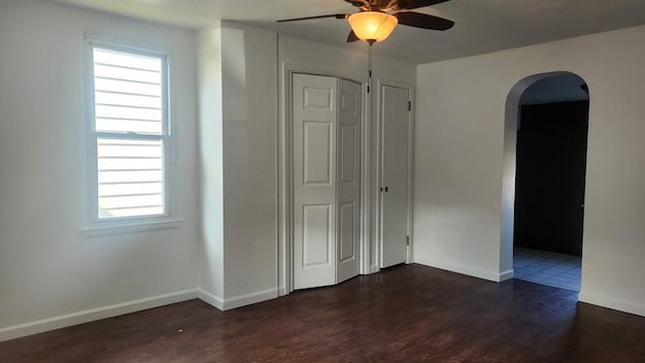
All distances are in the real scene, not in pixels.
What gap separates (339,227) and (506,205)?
5.73 feet

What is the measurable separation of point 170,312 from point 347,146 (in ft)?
7.31

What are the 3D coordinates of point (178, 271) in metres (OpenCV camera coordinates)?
(-1.26, 0.79, 3.95)

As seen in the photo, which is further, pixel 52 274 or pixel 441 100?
pixel 441 100

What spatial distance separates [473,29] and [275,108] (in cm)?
178

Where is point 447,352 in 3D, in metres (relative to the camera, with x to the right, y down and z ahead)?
(0.83, 1.13, 3.00)

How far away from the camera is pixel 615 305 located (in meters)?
3.82

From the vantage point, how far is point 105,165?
347cm

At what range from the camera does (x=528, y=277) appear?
4815 millimetres

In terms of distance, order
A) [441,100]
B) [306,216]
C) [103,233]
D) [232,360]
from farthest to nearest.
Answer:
[441,100] → [306,216] → [103,233] → [232,360]

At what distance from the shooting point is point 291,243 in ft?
13.7

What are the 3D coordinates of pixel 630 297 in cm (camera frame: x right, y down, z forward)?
(256, 97, 376)

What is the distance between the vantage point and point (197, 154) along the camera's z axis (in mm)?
3957

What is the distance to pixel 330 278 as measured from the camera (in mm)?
4416

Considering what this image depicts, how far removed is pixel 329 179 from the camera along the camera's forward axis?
14.3 feet

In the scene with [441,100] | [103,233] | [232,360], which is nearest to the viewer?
[232,360]

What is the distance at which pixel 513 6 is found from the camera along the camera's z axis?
3.13 meters

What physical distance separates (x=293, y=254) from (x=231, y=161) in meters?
1.08

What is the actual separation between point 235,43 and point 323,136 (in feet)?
3.81

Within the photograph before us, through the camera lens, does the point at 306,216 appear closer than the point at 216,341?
No

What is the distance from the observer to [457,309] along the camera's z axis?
380 centimetres

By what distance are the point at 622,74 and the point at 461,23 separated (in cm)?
147

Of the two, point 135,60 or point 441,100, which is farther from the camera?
point 441,100
